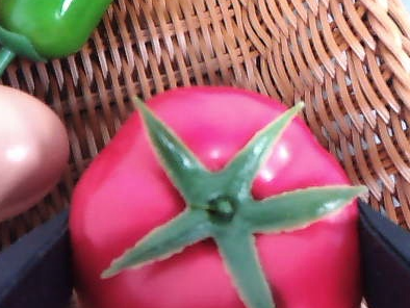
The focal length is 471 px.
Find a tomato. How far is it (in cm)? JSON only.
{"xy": [221, 271], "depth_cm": 10.3}
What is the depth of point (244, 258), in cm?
10.3
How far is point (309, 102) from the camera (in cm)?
16.7
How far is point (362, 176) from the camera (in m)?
0.152
